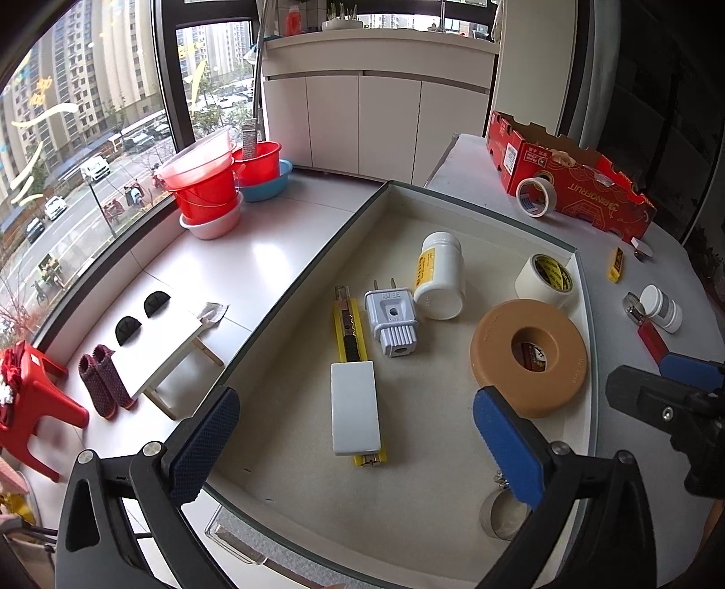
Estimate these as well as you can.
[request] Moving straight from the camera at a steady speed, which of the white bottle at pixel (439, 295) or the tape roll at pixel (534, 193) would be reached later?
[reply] the tape roll
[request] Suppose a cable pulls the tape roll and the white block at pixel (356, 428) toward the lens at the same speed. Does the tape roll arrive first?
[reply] no
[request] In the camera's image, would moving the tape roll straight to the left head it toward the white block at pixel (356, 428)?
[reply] yes
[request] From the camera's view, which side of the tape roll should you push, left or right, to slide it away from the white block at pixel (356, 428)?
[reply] left
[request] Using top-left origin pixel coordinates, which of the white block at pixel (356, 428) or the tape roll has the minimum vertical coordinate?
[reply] the tape roll
